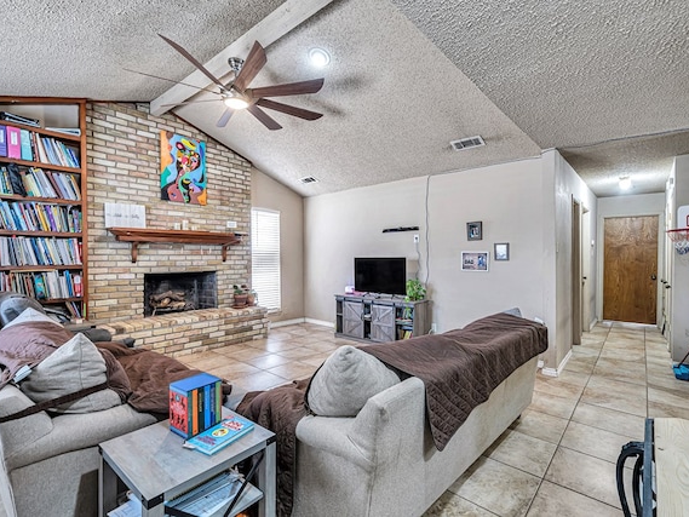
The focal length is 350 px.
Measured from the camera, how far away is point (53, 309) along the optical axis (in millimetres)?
3955

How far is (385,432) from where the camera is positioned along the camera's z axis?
1.30 m

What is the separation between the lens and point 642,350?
462cm

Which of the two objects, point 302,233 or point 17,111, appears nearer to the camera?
point 17,111

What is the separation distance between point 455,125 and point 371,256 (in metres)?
2.60

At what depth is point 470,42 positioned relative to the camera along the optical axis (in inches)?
87.2

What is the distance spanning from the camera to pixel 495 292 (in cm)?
443

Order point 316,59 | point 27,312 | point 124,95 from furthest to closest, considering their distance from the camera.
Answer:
1. point 124,95
2. point 316,59
3. point 27,312

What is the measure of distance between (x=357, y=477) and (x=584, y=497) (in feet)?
4.75

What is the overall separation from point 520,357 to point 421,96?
2614 millimetres

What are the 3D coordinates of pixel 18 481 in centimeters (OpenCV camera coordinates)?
(-124, 85, 138)

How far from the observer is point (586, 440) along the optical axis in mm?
2434

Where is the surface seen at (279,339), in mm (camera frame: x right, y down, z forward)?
(-996, 1248, 5423)

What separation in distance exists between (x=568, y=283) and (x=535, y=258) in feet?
2.16

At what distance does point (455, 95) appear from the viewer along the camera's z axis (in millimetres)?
3369

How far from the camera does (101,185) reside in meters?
4.42

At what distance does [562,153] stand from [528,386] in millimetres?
2709

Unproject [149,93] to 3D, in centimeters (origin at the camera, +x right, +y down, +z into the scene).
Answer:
(-240, -204, 442)

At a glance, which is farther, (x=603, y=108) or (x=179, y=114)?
(x=179, y=114)

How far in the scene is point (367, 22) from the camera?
2836mm

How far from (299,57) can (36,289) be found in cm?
365

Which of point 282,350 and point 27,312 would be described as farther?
point 282,350

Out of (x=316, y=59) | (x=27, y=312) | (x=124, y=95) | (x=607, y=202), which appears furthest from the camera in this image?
(x=607, y=202)
